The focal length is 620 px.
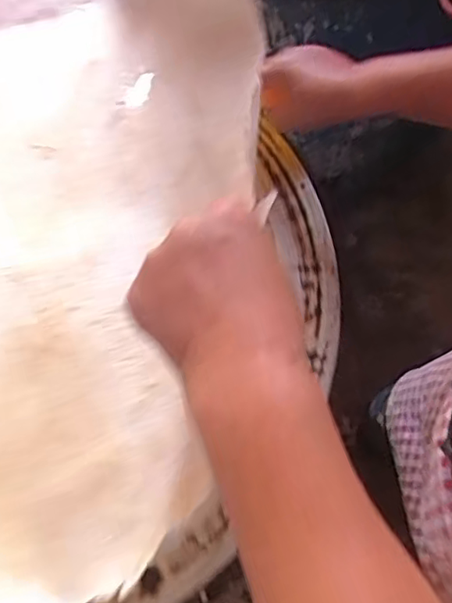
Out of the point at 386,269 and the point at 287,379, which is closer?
the point at 287,379

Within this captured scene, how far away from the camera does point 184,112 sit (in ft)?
1.543

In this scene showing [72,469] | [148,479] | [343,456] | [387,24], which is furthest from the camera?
[387,24]

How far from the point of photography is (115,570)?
364mm

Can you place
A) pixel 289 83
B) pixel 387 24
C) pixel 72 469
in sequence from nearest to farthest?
pixel 72 469 → pixel 289 83 → pixel 387 24

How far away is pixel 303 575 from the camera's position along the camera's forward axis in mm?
223

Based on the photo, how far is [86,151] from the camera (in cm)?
56.3

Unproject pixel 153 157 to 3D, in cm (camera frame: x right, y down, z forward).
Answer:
(-5.7, -11.4, 49.1)

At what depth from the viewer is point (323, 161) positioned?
1.105 metres

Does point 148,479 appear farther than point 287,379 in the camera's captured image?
Yes

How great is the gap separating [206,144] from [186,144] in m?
0.032

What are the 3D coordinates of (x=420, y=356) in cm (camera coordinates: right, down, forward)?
(44.1, 12.4, 139.5)

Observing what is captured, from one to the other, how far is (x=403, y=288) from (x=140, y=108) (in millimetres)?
991

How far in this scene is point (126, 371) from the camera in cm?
42.0

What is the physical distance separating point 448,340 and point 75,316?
1.142 meters

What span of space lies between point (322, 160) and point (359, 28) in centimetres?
29.6

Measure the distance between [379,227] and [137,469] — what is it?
110.4 cm

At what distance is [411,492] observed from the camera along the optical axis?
0.660m

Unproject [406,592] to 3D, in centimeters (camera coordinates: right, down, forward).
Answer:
(6.5, 10.4, 22.3)

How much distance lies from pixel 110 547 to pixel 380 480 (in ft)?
2.430

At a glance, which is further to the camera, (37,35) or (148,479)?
(37,35)

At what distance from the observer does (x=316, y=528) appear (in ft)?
0.755

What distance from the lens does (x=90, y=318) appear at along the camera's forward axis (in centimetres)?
45.2
